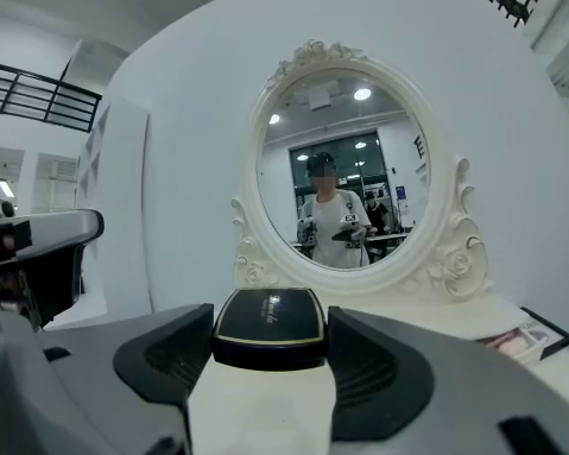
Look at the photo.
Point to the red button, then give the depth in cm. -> I'd need a view that shows the red button, and this one doesn't.
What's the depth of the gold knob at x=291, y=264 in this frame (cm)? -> I'd need a view that shows the gold knob, and this one doesn't.
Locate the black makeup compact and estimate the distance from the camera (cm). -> x=270, y=327, 8.5 centimetres
